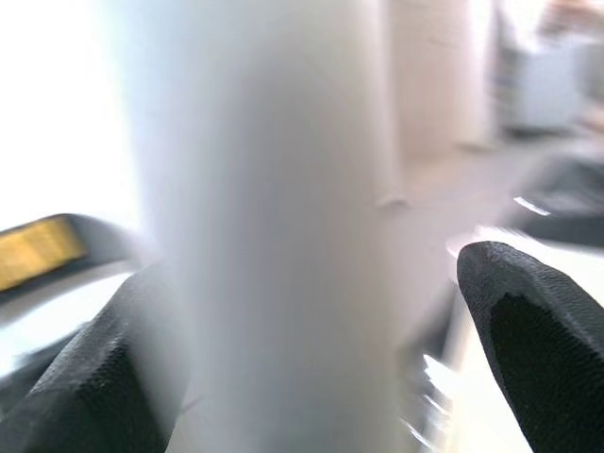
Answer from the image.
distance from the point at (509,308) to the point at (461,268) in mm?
27
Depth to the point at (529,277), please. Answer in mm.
72
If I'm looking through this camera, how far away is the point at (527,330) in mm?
68
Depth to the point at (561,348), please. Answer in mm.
61
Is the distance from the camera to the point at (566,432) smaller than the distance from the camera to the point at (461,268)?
yes
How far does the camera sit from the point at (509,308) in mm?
73
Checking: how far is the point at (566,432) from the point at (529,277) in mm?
25
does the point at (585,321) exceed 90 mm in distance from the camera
no
